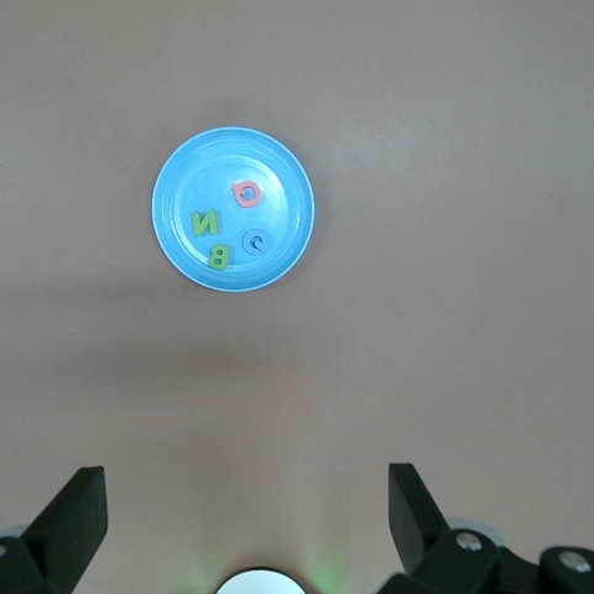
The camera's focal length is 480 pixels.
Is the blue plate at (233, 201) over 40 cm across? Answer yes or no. no
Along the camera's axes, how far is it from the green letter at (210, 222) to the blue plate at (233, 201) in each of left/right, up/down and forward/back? right by 2.8 cm, then up by 2.6 cm, then back by 0.2 cm
